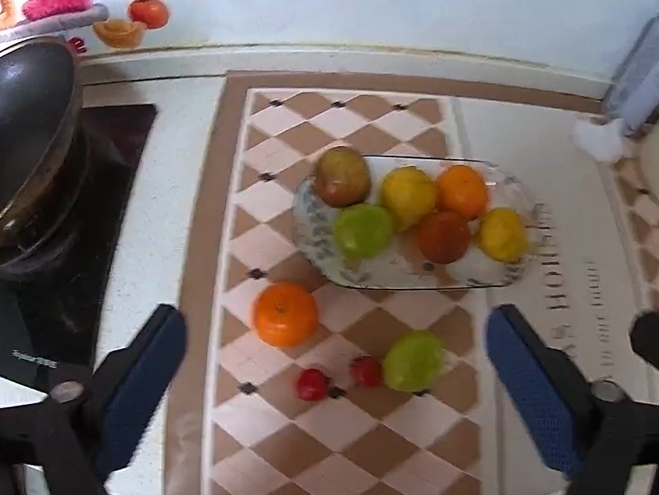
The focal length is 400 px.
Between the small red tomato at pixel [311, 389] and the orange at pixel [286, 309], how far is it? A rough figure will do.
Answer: 0.08 m.
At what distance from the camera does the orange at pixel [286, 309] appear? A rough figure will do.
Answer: 0.35 m.
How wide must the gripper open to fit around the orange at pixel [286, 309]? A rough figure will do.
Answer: 0.06 m.
